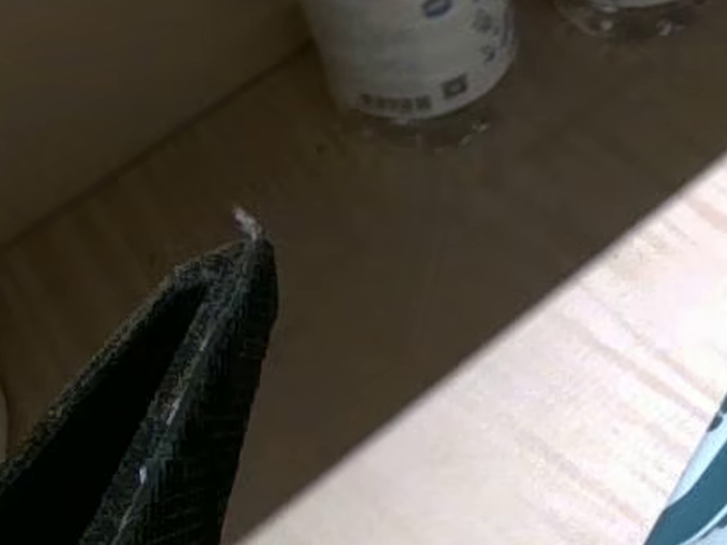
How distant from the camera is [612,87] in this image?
16.36 inches

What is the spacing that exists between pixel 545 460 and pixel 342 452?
6.2 centimetres

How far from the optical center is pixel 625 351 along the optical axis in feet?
1.172

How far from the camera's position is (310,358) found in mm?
378

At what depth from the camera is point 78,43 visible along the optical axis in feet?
1.300

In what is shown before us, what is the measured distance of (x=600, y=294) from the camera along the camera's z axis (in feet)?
1.212

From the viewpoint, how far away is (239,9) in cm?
42.6

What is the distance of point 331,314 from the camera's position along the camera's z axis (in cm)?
38.6

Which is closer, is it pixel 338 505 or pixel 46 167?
pixel 338 505

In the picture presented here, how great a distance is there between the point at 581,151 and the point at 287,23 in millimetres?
121

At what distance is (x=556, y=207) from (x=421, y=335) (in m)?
0.065

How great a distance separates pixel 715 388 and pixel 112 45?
0.745ft

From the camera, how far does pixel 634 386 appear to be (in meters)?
0.350

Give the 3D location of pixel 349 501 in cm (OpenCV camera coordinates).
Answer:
(-0.3, 6.9, 34.8)

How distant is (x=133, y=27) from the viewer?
1.329 feet

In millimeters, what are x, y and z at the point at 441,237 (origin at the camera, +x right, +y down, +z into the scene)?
(27, -11, 394)

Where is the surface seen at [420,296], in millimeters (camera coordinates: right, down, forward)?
(20, 8, 383)

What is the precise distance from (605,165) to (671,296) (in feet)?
0.190

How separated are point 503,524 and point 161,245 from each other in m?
0.159
